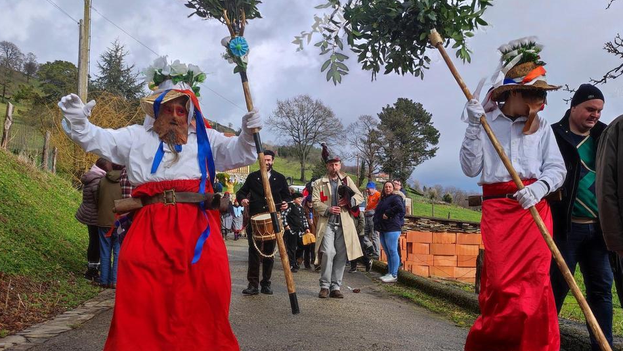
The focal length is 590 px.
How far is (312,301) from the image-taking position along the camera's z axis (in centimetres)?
793

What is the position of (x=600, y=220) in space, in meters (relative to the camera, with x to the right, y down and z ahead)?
(1.92, 0.30, 3.86)

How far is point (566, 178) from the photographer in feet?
14.3

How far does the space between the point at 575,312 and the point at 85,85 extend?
15.6 metres

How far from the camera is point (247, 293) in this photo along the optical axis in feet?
27.3

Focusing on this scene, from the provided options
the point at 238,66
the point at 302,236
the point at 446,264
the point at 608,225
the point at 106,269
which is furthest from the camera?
the point at 446,264

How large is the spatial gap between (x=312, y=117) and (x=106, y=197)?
55.3 meters

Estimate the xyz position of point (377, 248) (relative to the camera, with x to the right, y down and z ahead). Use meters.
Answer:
(1.72, 1.88, 15.26)

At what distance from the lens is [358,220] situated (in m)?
11.6

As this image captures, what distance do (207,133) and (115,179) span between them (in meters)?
4.38

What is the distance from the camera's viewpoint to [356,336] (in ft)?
17.7

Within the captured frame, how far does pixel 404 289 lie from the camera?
1018 centimetres

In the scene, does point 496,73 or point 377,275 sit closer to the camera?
point 496,73

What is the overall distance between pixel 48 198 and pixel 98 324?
8193 mm

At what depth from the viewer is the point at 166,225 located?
412 cm

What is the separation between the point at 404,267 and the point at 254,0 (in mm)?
12518

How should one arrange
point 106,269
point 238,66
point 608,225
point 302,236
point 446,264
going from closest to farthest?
point 608,225, point 238,66, point 106,269, point 302,236, point 446,264

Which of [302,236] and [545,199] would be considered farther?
[302,236]

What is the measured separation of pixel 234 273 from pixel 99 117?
42.0 feet

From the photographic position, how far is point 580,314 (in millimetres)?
7870

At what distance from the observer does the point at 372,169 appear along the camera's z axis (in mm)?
56814

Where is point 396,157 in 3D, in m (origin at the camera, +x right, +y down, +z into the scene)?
(8.18, -1.73, 56.38)

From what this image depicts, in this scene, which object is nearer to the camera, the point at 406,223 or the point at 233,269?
the point at 233,269
